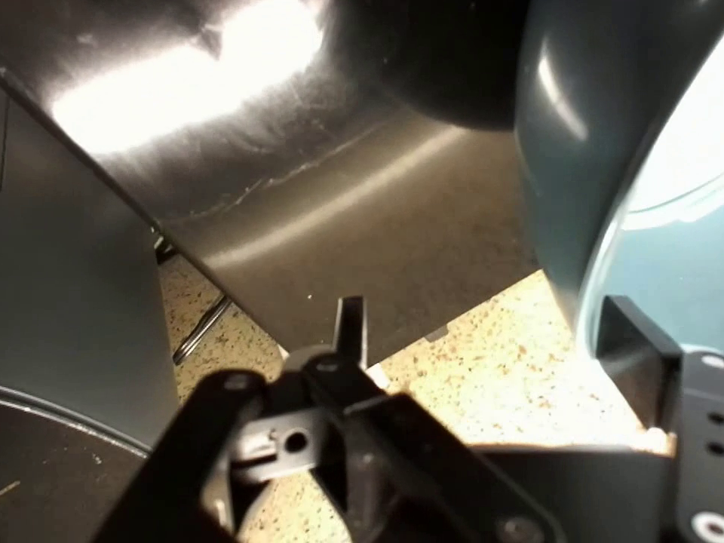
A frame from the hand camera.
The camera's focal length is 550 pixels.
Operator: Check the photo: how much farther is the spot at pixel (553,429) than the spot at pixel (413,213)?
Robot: 98 mm.
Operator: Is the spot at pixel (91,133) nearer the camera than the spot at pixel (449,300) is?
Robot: Yes.
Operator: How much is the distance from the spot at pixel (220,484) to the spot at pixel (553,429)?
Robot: 334 mm.
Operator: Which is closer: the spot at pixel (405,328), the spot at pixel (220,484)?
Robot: The spot at pixel (220,484).
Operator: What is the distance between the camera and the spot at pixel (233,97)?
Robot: 199 mm.
